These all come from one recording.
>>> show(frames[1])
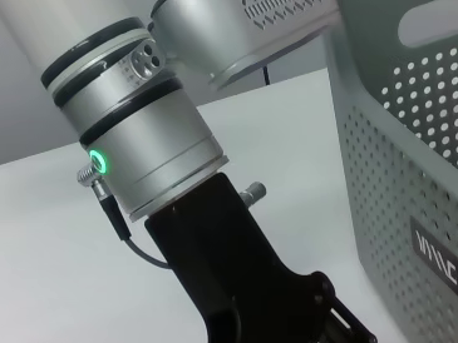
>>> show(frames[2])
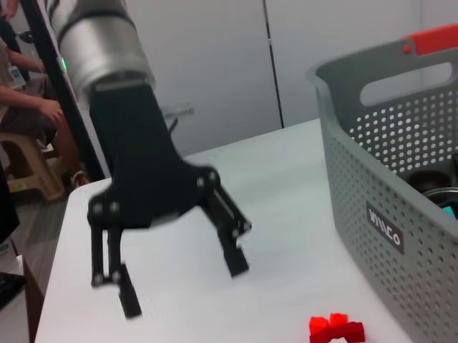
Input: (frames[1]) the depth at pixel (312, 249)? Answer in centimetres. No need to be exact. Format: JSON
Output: {"value_cm": 55}
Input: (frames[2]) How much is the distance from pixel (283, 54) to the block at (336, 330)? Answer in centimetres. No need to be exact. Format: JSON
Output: {"value_cm": 63}
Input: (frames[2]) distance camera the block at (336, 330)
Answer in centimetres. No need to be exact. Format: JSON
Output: {"value_cm": 38}
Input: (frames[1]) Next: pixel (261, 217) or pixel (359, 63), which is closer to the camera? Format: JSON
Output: {"value": "pixel (359, 63)"}
